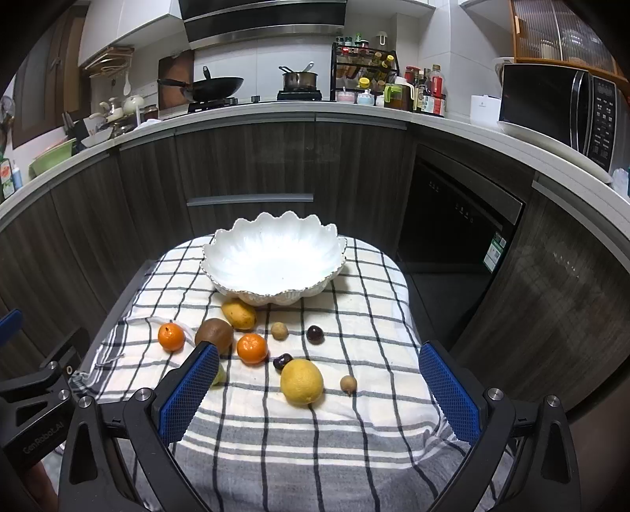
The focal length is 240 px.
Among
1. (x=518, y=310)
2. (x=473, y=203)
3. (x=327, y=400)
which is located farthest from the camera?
(x=473, y=203)

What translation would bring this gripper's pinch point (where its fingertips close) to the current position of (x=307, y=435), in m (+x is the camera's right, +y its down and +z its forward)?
(-0.015, 0.170, 0.126)

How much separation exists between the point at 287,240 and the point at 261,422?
41.1 centimetres

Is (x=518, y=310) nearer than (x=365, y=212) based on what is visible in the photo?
Yes

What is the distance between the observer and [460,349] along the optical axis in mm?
567

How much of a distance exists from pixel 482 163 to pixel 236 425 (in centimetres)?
70.0

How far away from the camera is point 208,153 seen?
852mm

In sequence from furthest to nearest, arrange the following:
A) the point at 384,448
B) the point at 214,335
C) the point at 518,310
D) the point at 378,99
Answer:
the point at 378,99 > the point at 518,310 > the point at 214,335 > the point at 384,448

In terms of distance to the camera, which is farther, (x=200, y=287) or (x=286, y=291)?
(x=200, y=287)

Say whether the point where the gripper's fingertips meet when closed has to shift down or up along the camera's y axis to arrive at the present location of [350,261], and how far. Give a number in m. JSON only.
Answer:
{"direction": "up", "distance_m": 0.059}

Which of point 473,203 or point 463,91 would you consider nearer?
point 473,203

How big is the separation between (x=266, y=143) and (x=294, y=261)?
0.597 meters

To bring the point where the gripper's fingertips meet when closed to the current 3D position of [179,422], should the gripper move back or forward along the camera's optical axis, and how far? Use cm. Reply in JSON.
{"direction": "back", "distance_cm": 6.4}

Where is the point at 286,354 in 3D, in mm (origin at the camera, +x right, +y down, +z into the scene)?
(-47, 120, 337)

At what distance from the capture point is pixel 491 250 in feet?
1.467

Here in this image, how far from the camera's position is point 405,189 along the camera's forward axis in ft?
3.150

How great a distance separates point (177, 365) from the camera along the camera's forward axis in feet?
1.053

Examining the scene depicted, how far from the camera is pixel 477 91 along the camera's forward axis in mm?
656

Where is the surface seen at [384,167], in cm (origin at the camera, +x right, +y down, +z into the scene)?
(27.0, -43.0, 91.0)

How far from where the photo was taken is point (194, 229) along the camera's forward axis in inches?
42.31

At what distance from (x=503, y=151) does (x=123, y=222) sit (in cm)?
150.5

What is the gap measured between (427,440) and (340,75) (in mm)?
1541

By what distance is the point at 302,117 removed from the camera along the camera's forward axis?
78.3 centimetres

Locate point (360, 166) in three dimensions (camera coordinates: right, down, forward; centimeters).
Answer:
(16.8, -42.7, 91.0)

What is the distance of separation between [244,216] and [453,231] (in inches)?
33.43

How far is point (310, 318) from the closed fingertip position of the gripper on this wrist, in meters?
0.292

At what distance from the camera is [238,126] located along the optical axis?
79.1 centimetres
